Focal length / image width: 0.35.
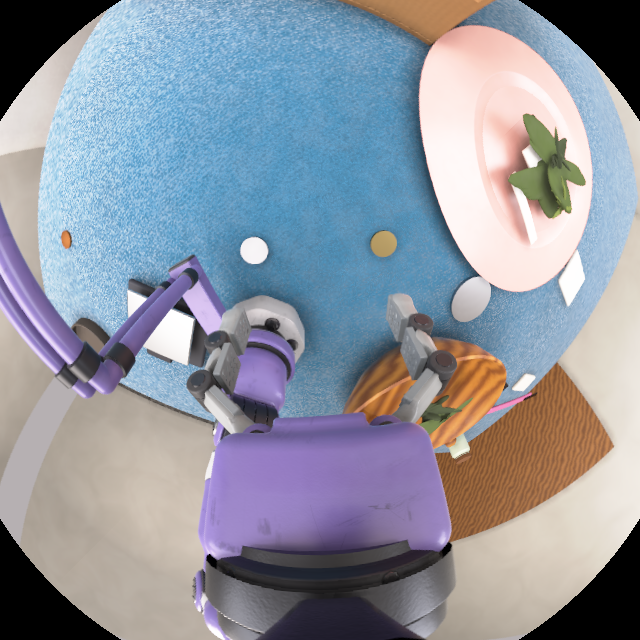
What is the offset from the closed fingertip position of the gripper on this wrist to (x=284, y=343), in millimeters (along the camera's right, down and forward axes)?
(-51, 40, 202)

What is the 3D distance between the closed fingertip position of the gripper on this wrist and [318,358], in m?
0.352

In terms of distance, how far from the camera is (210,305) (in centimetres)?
28.5

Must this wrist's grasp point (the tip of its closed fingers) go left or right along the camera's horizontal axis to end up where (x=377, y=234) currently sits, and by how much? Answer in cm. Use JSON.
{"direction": "right", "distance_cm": 9.1}

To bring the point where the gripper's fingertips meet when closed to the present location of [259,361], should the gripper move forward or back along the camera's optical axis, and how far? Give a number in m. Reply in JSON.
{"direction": "forward", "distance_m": 0.164}

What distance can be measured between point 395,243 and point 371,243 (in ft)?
0.133

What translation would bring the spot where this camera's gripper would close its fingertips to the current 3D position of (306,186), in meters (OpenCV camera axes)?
(-0.017, -0.186, 0.156)

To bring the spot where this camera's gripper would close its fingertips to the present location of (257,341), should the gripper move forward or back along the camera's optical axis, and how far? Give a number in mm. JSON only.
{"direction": "forward", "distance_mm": 180}

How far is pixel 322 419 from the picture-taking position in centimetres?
6.2

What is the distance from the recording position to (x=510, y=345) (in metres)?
0.511

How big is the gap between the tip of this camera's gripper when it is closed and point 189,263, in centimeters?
21.3

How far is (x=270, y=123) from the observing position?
227mm

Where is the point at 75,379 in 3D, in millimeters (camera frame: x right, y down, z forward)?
(-181, 44, 93)

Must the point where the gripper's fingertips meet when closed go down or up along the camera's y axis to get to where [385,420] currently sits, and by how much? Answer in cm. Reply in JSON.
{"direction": "down", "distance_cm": 3.8}

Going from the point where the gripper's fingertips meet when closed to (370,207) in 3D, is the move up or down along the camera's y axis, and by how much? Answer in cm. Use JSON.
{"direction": "up", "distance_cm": 16.5}

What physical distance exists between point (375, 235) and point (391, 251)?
39 mm

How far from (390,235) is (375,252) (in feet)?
0.121

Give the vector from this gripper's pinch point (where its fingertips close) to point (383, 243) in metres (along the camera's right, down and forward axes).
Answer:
(0.102, -0.116, 0.205)

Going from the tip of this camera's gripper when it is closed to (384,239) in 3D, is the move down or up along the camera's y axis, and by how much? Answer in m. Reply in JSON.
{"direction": "up", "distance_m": 0.122}

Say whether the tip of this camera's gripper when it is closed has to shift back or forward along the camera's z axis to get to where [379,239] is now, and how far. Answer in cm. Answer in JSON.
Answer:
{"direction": "forward", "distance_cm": 20.1}
